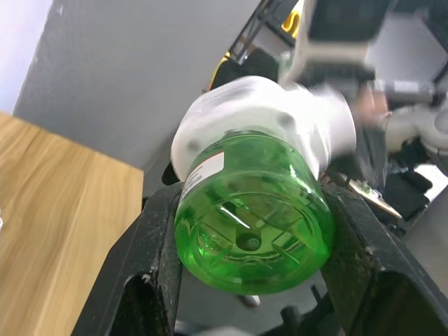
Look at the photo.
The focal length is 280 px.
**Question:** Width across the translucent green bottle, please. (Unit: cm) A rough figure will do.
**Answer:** My estimate is 4 centimeters.

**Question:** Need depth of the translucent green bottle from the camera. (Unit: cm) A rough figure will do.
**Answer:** Approximately 7 centimeters.

